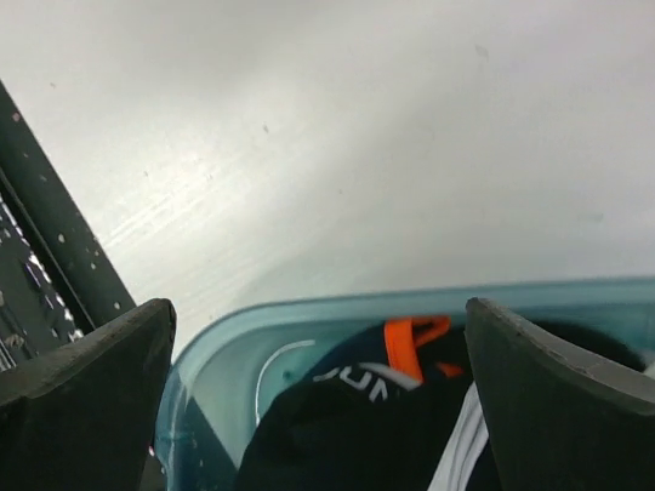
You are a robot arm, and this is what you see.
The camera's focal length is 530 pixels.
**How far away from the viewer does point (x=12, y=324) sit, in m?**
Its depth is about 0.394 m.

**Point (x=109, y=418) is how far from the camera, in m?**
0.105 m or so.

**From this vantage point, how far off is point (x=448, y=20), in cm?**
Maybe 36.7 cm.

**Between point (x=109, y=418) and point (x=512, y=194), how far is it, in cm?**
About 31.9 cm, straight-line.

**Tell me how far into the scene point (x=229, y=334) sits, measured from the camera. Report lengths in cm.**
Around 29.7 cm.

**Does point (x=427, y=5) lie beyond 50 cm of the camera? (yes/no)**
No.

